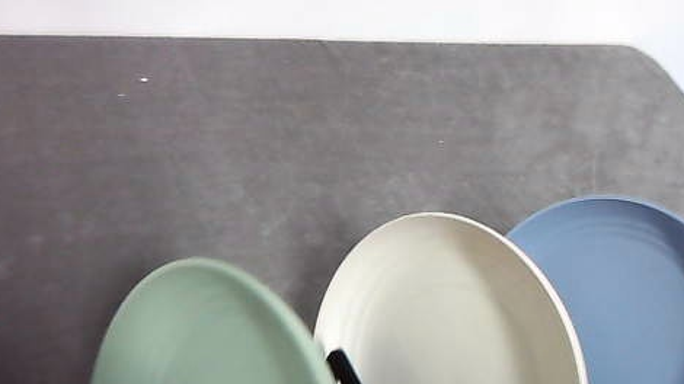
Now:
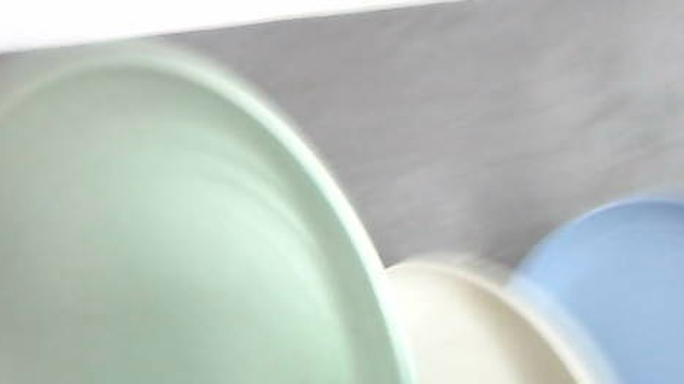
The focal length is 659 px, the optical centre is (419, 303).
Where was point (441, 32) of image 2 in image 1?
[428, 66]
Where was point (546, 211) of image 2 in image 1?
[513, 220]
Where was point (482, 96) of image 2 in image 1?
[461, 122]
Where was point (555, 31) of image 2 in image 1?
[524, 77]
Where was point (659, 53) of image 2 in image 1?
[612, 105]
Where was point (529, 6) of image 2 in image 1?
[503, 54]
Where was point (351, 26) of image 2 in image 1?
[351, 52]
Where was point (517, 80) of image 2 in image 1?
[491, 113]
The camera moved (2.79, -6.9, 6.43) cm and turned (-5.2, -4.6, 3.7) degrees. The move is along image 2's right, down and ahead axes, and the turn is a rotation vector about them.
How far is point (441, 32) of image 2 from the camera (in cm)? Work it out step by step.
Match in image 1: (428, 66)
Lens distortion: small
Corrected for the turn = (428, 66) rotated by (5.2, 4.6, -3.7) degrees = (464, -7)
Shift in y = -7 − 32 = -39 px
Pixels from centre = -7 − 303 = -310 px
Depth = (focal length × move down − pixels from centre × move ahead) ÷ shift = (659 × (-6.9) − (-310) × 6.43) ÷ (-39) = (-4547.1 − (-1993.3)) ÷ (-39) = -2553.8 ÷ (-39) = 65.5 cm
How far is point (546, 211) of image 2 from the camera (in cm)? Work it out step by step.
Match in image 1: (513, 220)
Lens distortion: small
Corrected for the turn = (513, 220) rotated by (5.2, 4.6, -3.7) degrees = (562, 149)
Shift in y = 149 − 211 = -62 px
Pixels from centre = 149 − 303 = -154 px
Depth = (focal length × move down − pixels from centre × move ahead) ÷ shift = (659 × (-6.9) − (-154) × 6.43) ÷ (-62) = (-4547.1 − (-990.22)) ÷ (-62) = -3556.88 ÷ (-62) = 57.4 cm
